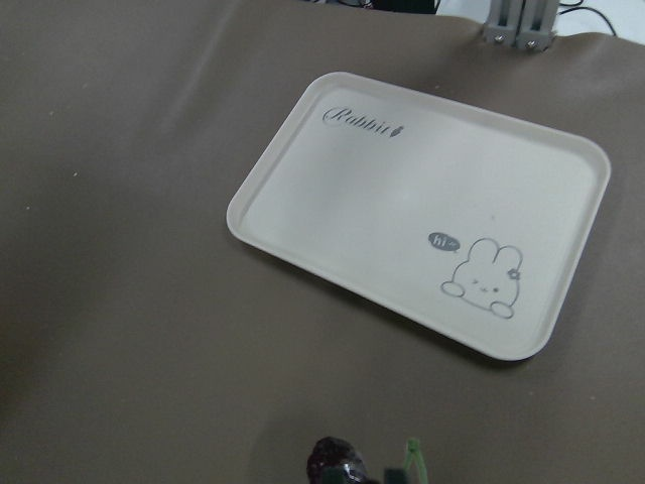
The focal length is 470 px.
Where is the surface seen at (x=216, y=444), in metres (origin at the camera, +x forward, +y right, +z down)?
(0.376, -0.087, 0.164)

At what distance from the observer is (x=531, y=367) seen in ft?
1.169

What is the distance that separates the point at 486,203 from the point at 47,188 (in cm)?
47.9

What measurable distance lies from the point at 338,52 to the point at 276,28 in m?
0.096

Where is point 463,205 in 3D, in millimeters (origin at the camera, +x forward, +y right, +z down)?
(425, 127, -32)

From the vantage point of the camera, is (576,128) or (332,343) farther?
(576,128)

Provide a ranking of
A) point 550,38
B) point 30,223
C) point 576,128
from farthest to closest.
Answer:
point 30,223 > point 550,38 > point 576,128

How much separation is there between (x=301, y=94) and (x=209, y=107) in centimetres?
11.1

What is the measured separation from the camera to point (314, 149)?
1.590 ft

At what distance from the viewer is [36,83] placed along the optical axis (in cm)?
62.5

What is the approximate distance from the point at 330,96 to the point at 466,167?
0.171 meters

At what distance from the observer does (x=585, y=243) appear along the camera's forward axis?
0.379m

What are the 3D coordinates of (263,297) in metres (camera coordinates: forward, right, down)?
(0.424, -0.055, 0.052)

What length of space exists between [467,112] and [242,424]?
0.358 meters

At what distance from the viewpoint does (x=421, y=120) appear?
474 millimetres

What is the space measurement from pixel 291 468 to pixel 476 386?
0.155 m

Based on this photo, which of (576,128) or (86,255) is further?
(86,255)

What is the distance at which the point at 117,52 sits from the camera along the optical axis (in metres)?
0.620

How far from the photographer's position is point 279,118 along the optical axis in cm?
51.4

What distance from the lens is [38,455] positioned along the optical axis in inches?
15.75

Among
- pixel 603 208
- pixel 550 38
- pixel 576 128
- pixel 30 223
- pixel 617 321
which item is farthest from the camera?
pixel 30 223

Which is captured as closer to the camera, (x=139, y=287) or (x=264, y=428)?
(x=264, y=428)

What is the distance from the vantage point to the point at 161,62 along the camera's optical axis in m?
0.594
